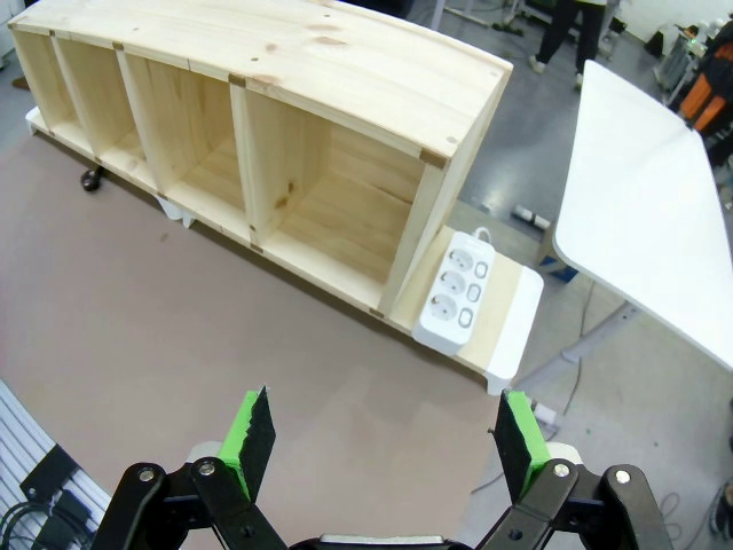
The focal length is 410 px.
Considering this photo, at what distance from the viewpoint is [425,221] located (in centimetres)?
37.7

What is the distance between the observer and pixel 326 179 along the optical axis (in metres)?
0.631

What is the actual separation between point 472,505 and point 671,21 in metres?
5.969

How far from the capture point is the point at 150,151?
50.9cm

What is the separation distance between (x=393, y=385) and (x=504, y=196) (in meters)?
1.851

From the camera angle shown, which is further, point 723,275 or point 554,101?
point 554,101

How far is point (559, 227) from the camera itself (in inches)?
31.12

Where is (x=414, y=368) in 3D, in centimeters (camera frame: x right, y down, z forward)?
(6.7, 11.9, 57.5)

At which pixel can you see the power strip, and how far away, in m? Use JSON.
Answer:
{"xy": [455, 290], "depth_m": 0.543}

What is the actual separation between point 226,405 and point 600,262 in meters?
0.744

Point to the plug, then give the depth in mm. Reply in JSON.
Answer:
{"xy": [88, 179], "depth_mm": 634}

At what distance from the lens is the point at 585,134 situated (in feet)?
3.337

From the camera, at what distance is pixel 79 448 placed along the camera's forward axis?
436mm

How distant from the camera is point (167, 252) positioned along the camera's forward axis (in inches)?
24.01

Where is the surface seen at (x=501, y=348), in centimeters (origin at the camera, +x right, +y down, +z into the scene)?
(18.7, 9.0, 55.2)

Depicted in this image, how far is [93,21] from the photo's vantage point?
379 mm

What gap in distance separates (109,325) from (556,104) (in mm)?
3274

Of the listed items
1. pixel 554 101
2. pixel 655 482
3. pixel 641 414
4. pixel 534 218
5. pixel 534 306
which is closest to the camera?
pixel 534 306

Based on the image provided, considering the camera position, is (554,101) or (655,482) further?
(554,101)
